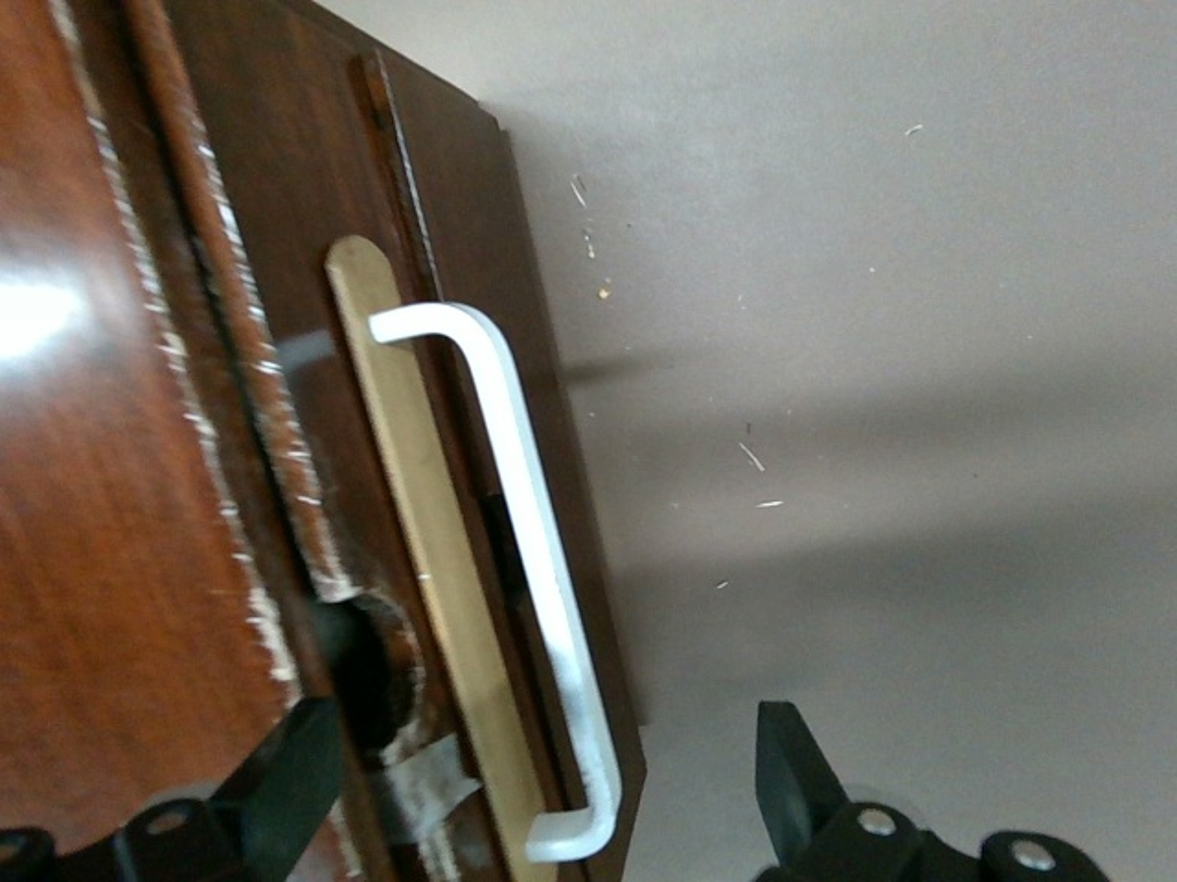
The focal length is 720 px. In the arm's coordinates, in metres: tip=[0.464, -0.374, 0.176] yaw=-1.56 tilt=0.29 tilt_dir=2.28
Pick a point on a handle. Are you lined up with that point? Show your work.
Handle: at (574, 835)
Spot straight below the gripper: (581, 647)
Gap right in the picture ~ -0.003 m
Gap up in the picture ~ -0.059 m
Picture right, in the arm's axes = (cos(yaw), sin(yaw)) = (cos(-1.56), sin(-1.56)) = (0.011, -1.000)
Picture up, in the arm's axes = (-sin(yaw), cos(yaw)) = (1.000, 0.011)
Move = gap right * picture right + gap up * picture up = -0.003 * (0.011, -1.000) + (-0.059) * (1.000, 0.011) = (-0.059, 0.002) m
Target = tip + move = (0.464, -0.374) + (-0.059, 0.002) = (0.405, -0.372) m
Distance to move = sqrt((-0.059)**2 + 0.002**2) = 0.059 m
Lined up (within 0.02 m)? 0.059 >= 0.02, so no
